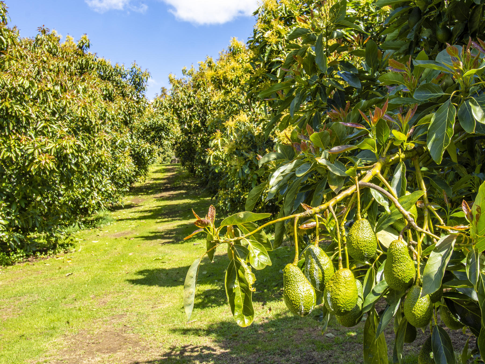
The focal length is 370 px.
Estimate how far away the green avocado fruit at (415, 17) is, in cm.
204.3
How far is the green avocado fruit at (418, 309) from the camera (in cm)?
88.4
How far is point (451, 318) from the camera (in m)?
1.156
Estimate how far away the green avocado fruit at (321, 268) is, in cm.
90.8
